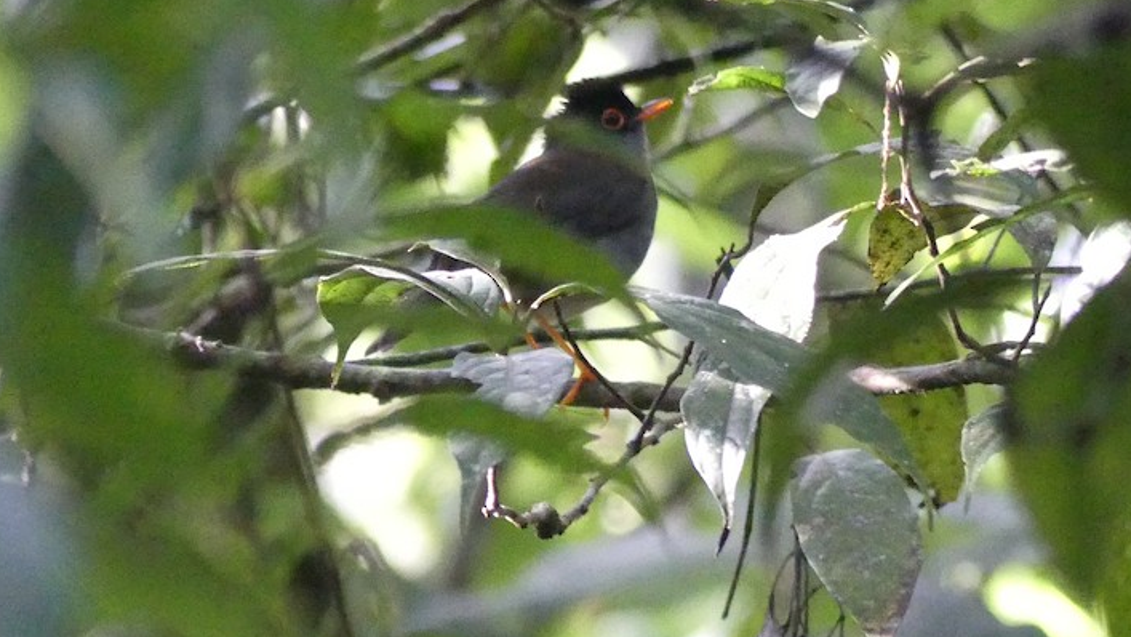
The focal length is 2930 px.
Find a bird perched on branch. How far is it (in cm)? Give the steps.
Position in the image: (576, 196)
Opposite edges: (384, 346), (631, 100)
Apparent size = √((631 − 384)² + (346 − 100)²) = 349 px
Actual size ≈ 12.0 cm
Distance from the camera = focal length × actual size ÷ apparent size = 2930 × 12.0 ÷ 349 = 100.7 cm
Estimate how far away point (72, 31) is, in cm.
45.0
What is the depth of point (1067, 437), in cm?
45.8
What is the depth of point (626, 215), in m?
1.01
